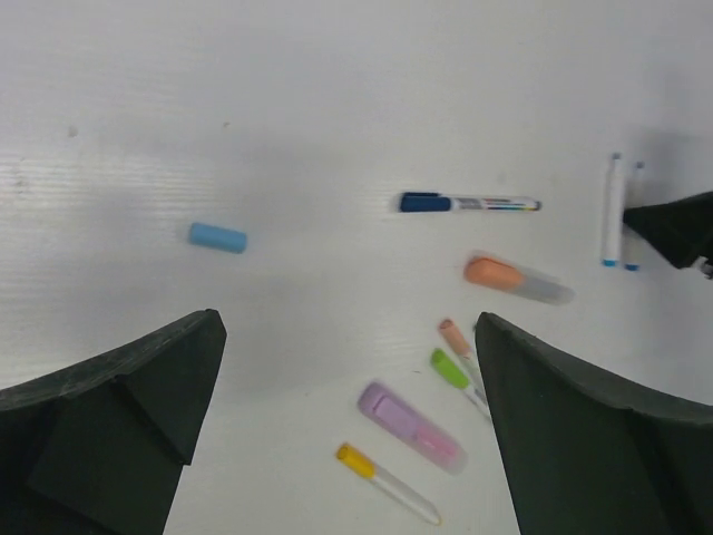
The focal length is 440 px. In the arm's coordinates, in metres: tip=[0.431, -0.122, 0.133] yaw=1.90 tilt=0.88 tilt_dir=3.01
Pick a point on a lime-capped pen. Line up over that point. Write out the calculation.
Lime-capped pen: at (441, 362)
Where the gripper would land: (253, 273)
Gap right in the picture ≈ 0.143 m
Gap up in the picture ≈ -0.076 m
Picture right, in the arm's axes = (cos(yaw), sin(yaw)) = (cos(1.90), sin(1.90)) = (-0.323, 0.946)
Picture up, in the arm's axes = (-sin(yaw), cos(yaw)) = (-0.946, -0.323)
Move = gap right · picture right + gap up · picture up = 0.143 · (-0.323, 0.946) + (-0.076) · (-0.946, -0.323) = (0.026, 0.160) m
New position = tip + move = (0.431, -0.122) + (0.026, 0.160) = (0.457, 0.038) m
Length of the move = √(0.026² + 0.160²) = 0.162 m
Already lined up (within 0.02 m)? 0.162 ≥ 0.02, so no
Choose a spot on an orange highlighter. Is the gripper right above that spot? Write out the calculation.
Orange highlighter: at (488, 272)
Where the gripper would land: (253, 273)
Gap right in the picture ≈ 0.177 m
Gap up in the picture ≈ -0.007 m
Picture right, in the arm's axes = (cos(yaw), sin(yaw)) = (cos(1.90), sin(1.90)) = (-0.323, 0.946)
Picture up, in the arm's axes = (-sin(yaw), cos(yaw)) = (-0.946, -0.323)
Move = gap right · picture right + gap up · picture up = 0.177 · (-0.323, 0.946) + (-0.007) · (-0.946, -0.323) = (-0.051, 0.170) m
New position = tip + move = (0.431, -0.122) + (-0.051, 0.170) = (0.380, 0.048) m
Length of the move = √((-0.051)² + 0.170²) = 0.177 m
Lined up (within 0.02 m)? 0.177 ≥ 0.02, so no
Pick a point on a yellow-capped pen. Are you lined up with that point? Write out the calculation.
Yellow-capped pen: at (350, 456)
Where the gripper would land: (253, 273)
Gap right in the picture ≈ 0.064 m
Gap up in the picture ≈ -0.133 m
Picture right, in the arm's axes = (cos(yaw), sin(yaw)) = (cos(1.90), sin(1.90)) = (-0.323, 0.946)
Picture up, in the arm's axes = (-sin(yaw), cos(yaw)) = (-0.946, -0.323)
Move = gap right · picture right + gap up · picture up = 0.064 · (-0.323, 0.946) + (-0.133) · (-0.946, -0.323) = (0.105, 0.104) m
New position = tip + move = (0.431, -0.122) + (0.105, 0.104) = (0.536, -0.018) m
Length of the move = √(0.105² + 0.104²) = 0.148 m
Lined up (within 0.02 m)? 0.148 ≥ 0.02, so no
